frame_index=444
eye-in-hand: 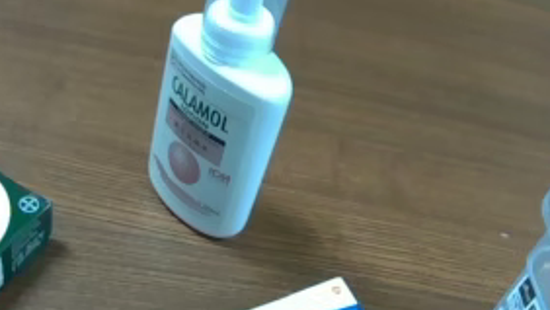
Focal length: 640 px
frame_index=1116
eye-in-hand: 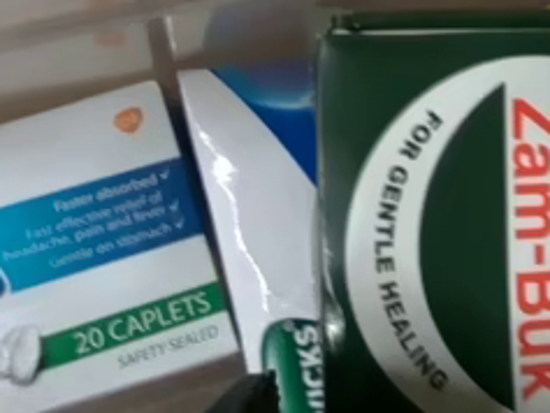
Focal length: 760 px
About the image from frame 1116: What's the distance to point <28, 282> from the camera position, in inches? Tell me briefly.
It's 5.4in away.
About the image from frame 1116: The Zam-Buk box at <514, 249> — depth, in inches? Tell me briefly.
4.1in from the camera.
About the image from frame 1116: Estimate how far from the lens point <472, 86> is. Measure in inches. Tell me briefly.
4.1in, roughly.
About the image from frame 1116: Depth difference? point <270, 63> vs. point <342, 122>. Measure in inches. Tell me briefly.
Around 1.0in deeper.
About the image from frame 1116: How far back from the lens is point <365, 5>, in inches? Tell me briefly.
I'd say 6.4in.
